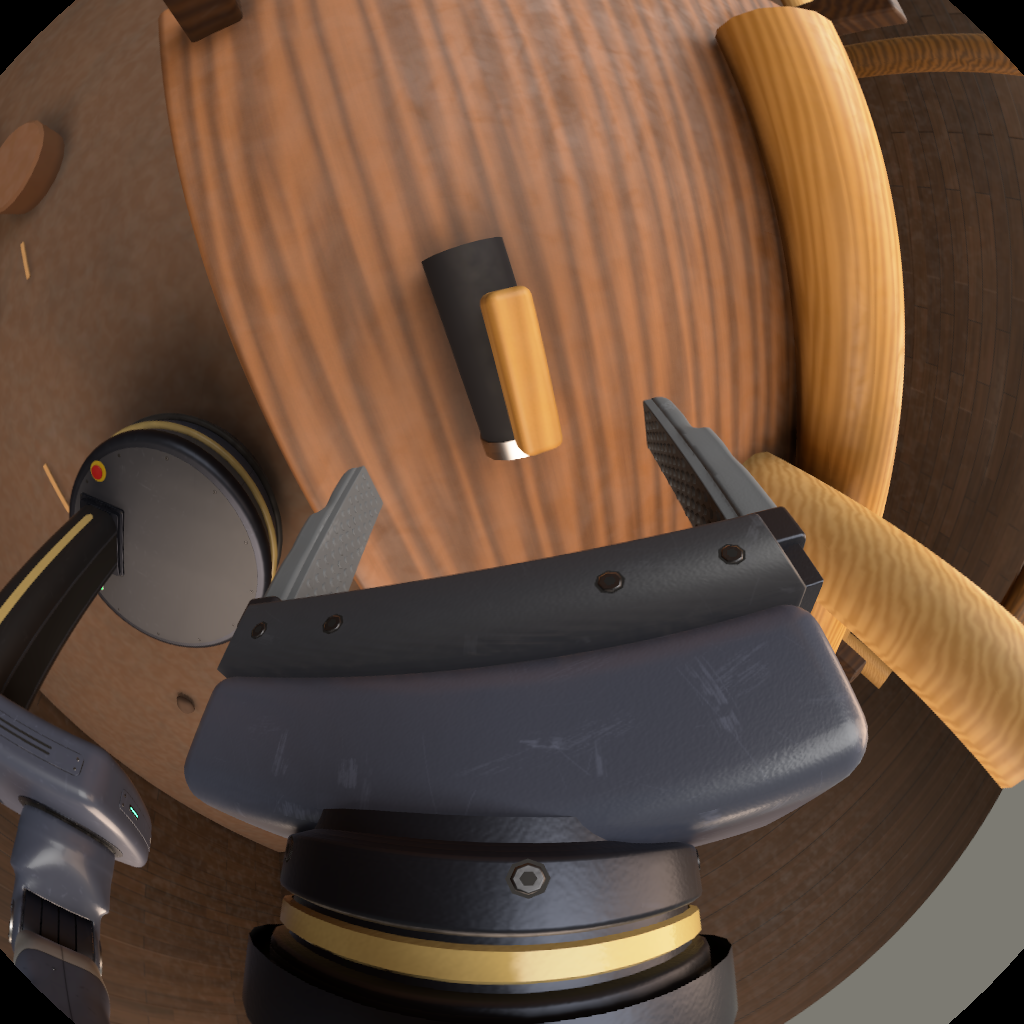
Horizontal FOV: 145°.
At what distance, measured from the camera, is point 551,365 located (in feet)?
1.32

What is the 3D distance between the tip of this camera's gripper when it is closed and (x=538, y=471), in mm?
302

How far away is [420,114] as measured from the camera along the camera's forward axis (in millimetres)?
241

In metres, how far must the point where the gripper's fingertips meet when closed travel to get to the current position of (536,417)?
0.15

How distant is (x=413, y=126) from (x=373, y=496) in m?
0.36

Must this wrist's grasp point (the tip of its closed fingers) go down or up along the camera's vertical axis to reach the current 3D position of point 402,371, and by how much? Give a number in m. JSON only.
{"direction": "up", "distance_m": 0.111}

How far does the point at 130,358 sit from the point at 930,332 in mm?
3097

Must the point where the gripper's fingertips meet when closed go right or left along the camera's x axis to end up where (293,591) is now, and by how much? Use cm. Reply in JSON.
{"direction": "left", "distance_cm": 5.8}

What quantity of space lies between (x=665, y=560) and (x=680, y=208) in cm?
49.4

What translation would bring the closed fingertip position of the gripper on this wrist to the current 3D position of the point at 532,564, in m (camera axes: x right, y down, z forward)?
(0.007, 0.032, -0.085)

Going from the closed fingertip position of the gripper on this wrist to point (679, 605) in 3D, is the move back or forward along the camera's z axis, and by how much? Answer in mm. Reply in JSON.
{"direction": "back", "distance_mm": 100}

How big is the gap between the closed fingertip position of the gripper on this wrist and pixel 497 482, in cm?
29.0

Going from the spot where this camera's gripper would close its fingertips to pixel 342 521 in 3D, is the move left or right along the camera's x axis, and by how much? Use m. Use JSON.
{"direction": "left", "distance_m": 0.055}

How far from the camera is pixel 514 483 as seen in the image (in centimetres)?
45.1

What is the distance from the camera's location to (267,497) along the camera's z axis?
2.811ft

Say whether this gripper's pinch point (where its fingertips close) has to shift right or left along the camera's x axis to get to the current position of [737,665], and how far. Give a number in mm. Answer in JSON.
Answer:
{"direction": "right", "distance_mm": 32}

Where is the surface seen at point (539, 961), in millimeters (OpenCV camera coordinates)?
(2, 40, 20)

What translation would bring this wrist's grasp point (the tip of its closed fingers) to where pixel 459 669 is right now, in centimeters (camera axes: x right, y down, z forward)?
(-0.4, 4.6, -9.6)

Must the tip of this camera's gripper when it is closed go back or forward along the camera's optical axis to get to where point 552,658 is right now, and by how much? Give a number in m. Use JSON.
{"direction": "back", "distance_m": 0.100}

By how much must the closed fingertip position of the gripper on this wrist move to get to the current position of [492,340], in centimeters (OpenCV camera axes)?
(-1.0, -10.0, 11.9)
